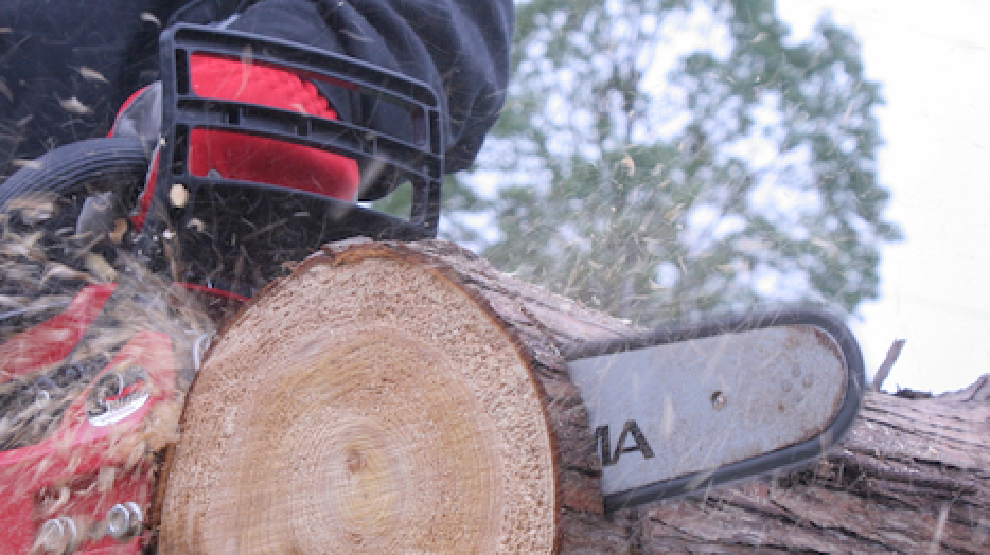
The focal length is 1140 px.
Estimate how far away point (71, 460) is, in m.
0.528
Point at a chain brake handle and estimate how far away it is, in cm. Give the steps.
Pixel: (359, 134)
Edge pixels: (162, 126), (442, 166)
Size in pixels = sqrt((442 - 162)^2 + (166 - 126)^2) = 283 px
Actual size ≈ 14.1 cm
Depth = focal length * actual size / size in pixels = 1140 * 14.1 / 283 = 56.8 cm
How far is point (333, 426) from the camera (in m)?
0.516
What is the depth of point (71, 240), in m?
0.583
